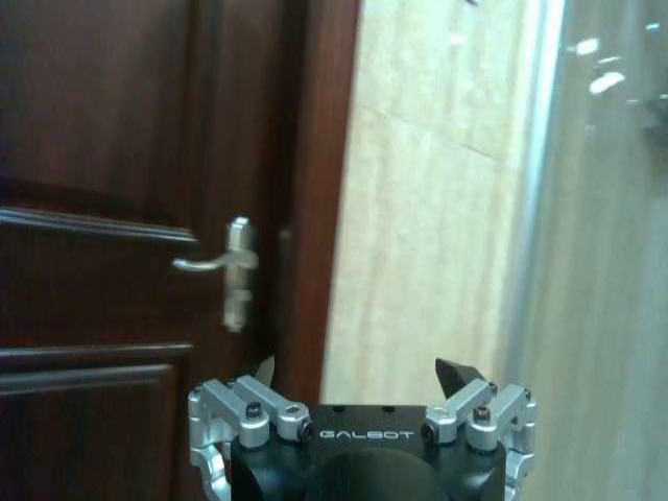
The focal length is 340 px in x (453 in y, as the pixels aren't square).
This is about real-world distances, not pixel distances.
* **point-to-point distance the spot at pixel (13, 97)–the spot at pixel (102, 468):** 41.3 centimetres
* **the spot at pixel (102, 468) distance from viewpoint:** 52.1 centimetres
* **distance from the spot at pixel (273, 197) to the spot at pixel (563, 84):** 78.2 centimetres
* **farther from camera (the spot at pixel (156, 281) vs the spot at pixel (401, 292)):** the spot at pixel (401, 292)
